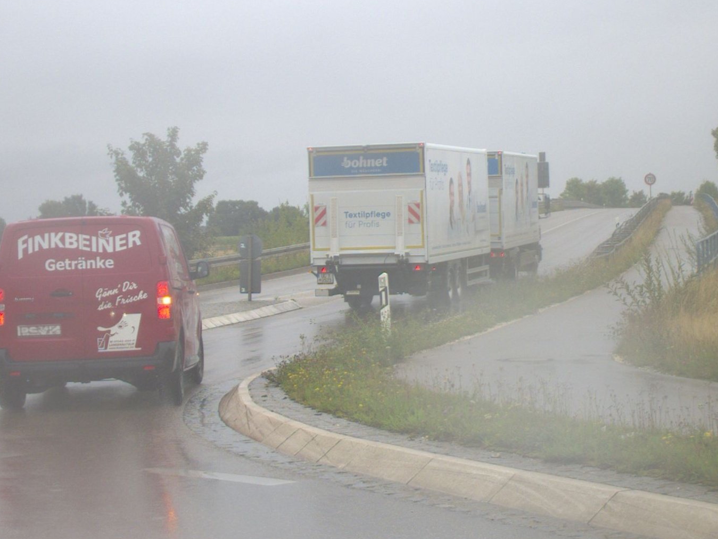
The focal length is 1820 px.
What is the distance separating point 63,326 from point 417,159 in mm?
20871

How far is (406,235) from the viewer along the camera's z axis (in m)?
37.7

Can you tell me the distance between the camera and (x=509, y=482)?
10.6 m

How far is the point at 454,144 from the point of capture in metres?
39.0

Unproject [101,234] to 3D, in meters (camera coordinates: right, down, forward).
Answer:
(-2.46, -0.34, 17.41)

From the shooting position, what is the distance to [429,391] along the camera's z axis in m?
15.8

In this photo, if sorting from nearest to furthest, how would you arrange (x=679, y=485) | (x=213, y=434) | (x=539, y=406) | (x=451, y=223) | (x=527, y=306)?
(x=679, y=485)
(x=539, y=406)
(x=213, y=434)
(x=527, y=306)
(x=451, y=223)

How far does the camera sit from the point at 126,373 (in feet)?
57.2

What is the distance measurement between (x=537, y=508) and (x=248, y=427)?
579cm

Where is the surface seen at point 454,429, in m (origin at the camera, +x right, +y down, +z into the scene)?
(0.65, 1.08, 12.37)

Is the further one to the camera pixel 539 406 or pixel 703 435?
pixel 539 406

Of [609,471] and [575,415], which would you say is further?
[575,415]

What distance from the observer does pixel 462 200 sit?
1485 inches

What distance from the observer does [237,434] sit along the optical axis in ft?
49.9

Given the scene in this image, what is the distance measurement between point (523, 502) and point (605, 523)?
2.97 feet

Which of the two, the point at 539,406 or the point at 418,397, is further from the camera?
the point at 418,397

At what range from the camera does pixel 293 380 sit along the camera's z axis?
1864 cm

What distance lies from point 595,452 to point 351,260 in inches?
1069

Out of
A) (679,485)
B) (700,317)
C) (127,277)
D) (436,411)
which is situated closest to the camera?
(679,485)

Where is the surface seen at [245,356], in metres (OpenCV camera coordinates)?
(-1.09, 0.82, 17.47)

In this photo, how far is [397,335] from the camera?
69.1ft

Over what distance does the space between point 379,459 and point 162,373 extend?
18.2ft

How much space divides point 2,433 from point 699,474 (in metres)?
9.07
